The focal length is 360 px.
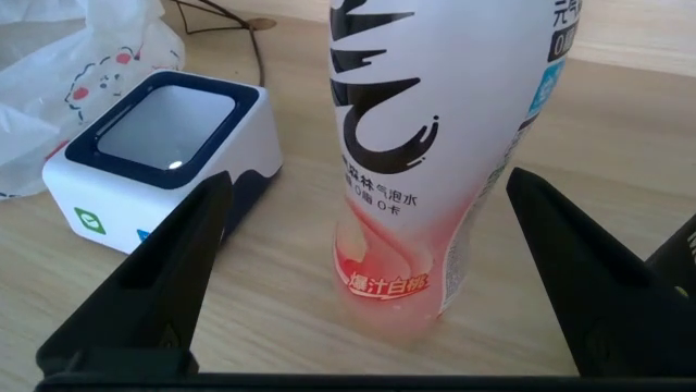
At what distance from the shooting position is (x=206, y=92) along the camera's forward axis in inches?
9.21

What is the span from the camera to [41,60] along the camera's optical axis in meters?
0.244

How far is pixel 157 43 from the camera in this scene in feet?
1.096

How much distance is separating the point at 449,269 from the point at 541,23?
97mm

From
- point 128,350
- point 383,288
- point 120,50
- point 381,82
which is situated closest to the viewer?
point 128,350

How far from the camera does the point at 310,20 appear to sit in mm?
464

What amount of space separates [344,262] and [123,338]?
10.1 cm

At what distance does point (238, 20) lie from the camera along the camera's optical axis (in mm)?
491

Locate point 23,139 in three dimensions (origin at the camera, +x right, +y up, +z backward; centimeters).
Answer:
(-22.5, 3.9, -24.6)

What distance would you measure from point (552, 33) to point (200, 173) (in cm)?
16.7

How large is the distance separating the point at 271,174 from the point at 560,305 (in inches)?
7.95

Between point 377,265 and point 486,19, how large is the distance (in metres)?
0.095

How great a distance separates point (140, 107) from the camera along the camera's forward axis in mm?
228

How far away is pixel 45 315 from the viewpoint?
207mm

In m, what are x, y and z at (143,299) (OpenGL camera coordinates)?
(-0.041, -0.021, -0.072)

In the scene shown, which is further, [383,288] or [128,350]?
[383,288]

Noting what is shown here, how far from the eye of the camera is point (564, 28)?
0.078m

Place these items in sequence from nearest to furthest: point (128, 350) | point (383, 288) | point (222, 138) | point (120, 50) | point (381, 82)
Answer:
point (128, 350) < point (381, 82) < point (383, 288) < point (222, 138) < point (120, 50)

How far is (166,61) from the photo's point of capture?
345 mm

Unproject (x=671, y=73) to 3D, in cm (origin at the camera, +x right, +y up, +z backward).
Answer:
(34.2, 12.8, -36.9)

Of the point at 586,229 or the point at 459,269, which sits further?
the point at 459,269

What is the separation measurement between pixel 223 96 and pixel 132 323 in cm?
19.0

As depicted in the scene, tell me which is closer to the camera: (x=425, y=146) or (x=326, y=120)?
(x=425, y=146)
